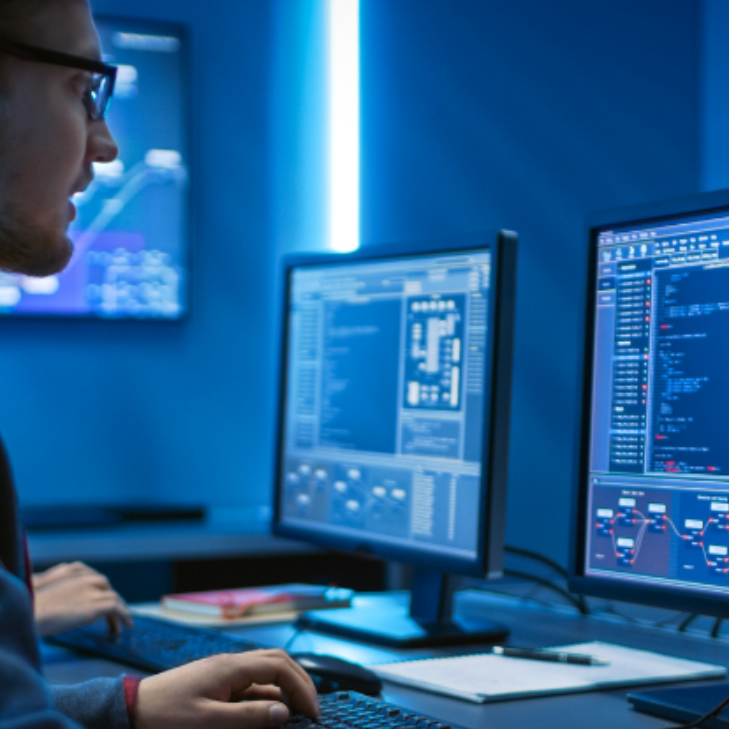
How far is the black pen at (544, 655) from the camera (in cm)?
133.1
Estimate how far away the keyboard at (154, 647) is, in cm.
134.9
